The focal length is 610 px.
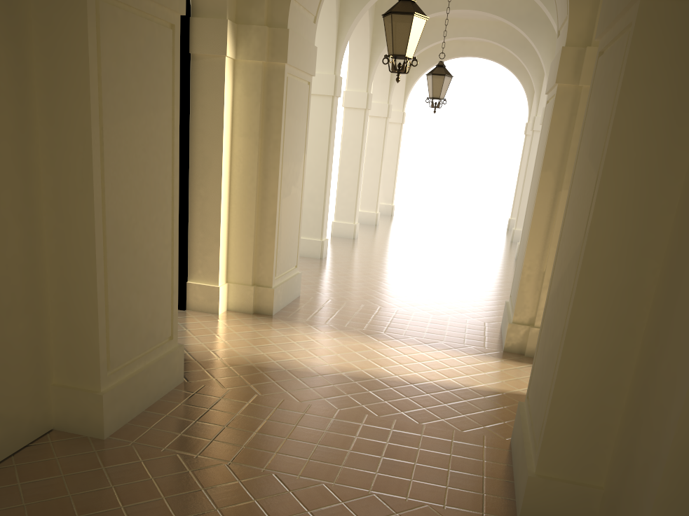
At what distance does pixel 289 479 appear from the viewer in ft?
15.6

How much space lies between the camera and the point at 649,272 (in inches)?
159

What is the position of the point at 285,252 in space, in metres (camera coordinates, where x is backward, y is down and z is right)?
(-9.92, -0.08, -0.94)

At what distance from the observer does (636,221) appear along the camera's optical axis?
402 cm

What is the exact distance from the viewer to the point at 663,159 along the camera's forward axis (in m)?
3.94

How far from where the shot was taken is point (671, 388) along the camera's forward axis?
11.0 ft

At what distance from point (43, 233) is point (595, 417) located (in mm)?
4436

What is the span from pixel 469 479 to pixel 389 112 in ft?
58.0

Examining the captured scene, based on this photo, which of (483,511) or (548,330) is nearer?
(483,511)

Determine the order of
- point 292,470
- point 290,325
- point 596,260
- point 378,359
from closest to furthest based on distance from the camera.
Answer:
point 596,260 < point 292,470 < point 378,359 < point 290,325

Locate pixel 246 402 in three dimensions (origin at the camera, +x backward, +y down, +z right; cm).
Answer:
(-618, 148, -101)

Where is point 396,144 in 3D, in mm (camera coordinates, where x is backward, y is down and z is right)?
(-25301, -4420, 2048)

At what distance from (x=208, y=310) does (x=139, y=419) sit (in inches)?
147

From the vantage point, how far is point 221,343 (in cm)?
793

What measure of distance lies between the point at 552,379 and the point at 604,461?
27.0 inches

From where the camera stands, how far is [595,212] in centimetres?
406

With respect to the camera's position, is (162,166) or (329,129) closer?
(162,166)

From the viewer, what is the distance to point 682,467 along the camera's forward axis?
320 cm

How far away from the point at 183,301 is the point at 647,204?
688 centimetres

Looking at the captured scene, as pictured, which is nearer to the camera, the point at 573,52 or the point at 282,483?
the point at 282,483

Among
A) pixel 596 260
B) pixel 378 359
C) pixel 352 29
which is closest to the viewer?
pixel 596 260

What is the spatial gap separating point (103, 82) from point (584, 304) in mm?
3852

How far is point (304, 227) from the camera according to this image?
14.6 m
